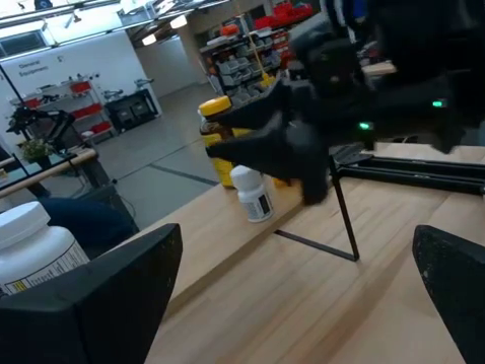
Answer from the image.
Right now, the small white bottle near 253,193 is 281 mm from the gripper tips.
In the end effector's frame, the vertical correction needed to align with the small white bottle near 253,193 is 85 mm down.
